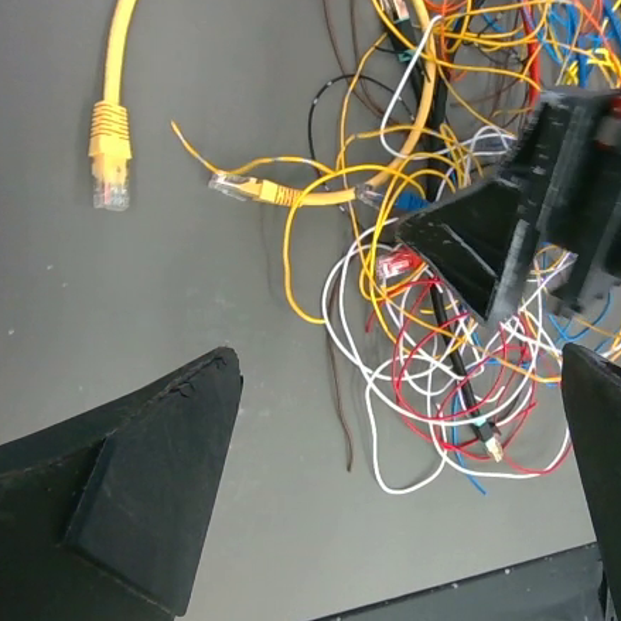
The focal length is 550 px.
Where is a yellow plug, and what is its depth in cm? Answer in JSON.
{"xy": [109, 142], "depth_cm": 22.0}
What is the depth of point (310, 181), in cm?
29.0
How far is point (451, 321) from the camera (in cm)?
34.6
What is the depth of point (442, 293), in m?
0.337
